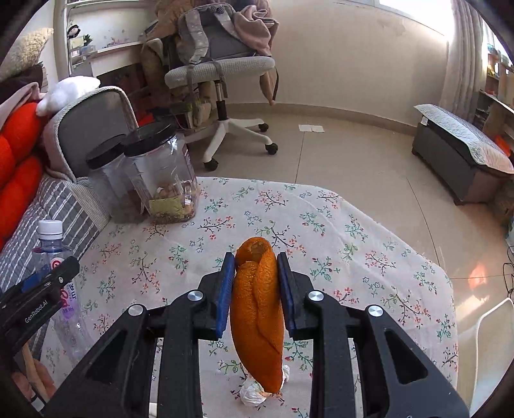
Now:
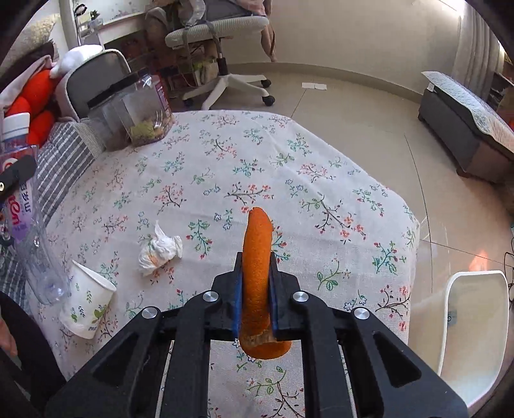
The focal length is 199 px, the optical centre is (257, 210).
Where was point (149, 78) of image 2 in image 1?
[175, 140]
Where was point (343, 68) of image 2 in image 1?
[336, 106]
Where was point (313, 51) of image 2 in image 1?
[306, 90]
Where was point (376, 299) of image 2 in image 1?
[440, 360]
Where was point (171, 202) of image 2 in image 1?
hidden
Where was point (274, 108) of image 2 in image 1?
[278, 157]
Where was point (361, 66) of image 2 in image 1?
[354, 103]
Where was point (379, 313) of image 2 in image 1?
[443, 367]
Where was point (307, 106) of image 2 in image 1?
[311, 153]
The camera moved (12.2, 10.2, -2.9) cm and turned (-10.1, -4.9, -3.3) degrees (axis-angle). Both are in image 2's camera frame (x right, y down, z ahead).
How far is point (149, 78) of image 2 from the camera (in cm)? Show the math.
In image 1: (175, 140)
Lens distortion: too large to triangulate
Depth ≈ 29.3 cm
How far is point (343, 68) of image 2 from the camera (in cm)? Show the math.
In image 1: (336, 106)
Lens distortion: too large to triangulate
Depth ≈ 116.4 cm
